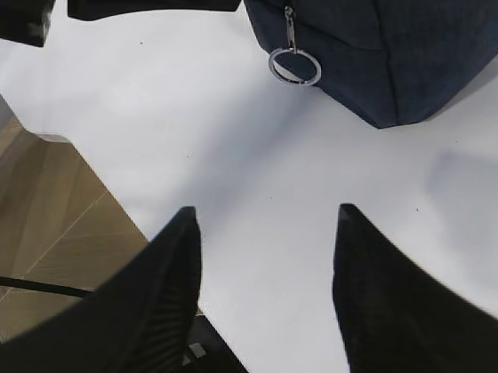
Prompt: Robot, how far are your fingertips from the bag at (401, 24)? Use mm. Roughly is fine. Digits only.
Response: 108

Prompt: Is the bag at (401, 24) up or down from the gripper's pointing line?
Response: up

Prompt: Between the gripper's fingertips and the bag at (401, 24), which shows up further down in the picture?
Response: the gripper's fingertips

